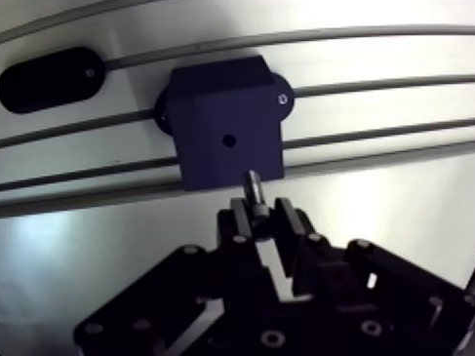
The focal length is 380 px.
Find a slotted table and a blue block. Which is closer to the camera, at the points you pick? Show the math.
Slotted table: pixel (386, 233), depth ≈ 38.3 cm
Blue block: pixel (212, 100), depth ≈ 23.9 cm
Comparison: 23.9 < 38.3
Answer: blue block
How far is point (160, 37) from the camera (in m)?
0.283
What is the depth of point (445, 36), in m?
0.267
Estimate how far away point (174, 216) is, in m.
0.372
